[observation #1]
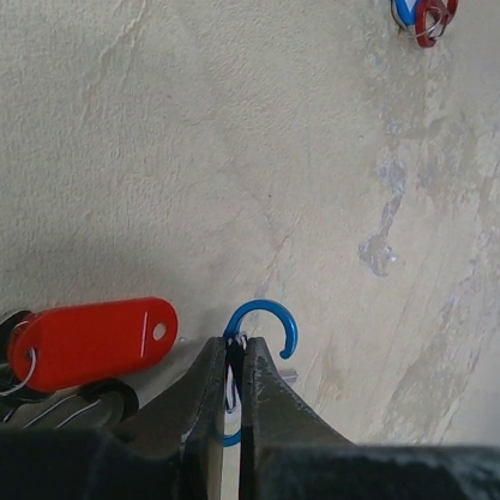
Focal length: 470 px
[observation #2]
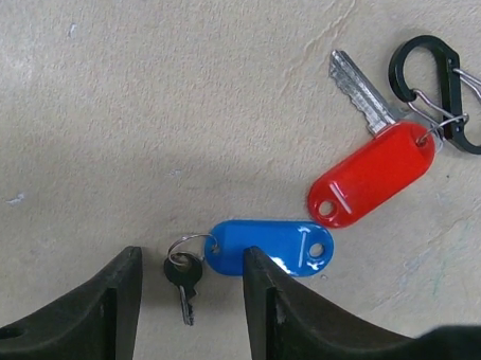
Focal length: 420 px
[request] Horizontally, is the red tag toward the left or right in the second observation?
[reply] Right
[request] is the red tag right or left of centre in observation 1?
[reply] Left
